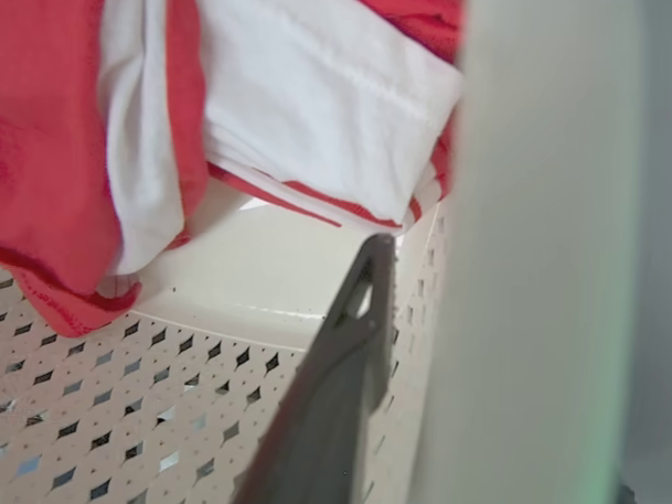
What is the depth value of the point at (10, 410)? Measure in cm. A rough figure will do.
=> around 20 cm
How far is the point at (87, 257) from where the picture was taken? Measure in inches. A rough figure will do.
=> around 8 in
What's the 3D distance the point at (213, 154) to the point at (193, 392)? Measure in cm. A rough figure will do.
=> around 9 cm
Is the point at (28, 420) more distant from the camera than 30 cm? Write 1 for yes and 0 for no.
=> 0
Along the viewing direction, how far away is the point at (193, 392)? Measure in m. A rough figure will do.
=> around 0.21 m
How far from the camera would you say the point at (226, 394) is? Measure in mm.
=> around 214 mm
